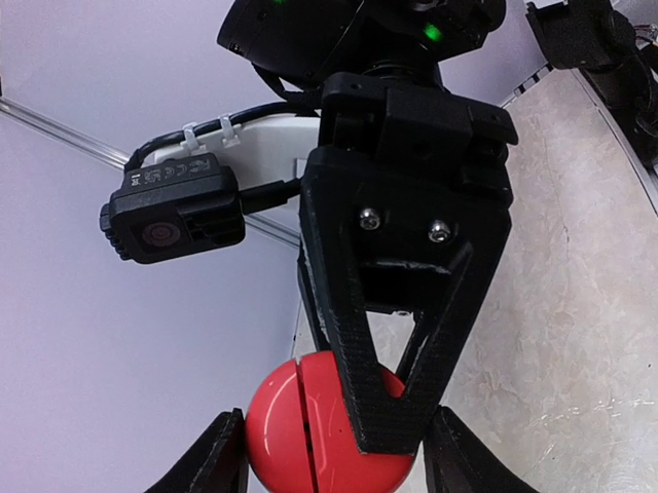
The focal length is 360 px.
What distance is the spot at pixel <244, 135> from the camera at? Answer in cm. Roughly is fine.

That's 13 centimetres.

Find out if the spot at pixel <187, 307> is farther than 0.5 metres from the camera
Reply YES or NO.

YES

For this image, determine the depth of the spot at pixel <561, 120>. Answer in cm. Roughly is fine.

Estimated at 37 centimetres.

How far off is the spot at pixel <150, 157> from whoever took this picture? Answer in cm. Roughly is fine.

12 centimetres or so.

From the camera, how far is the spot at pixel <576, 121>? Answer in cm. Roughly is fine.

Looks like 35 centimetres.

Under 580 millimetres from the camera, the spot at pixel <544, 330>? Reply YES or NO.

YES

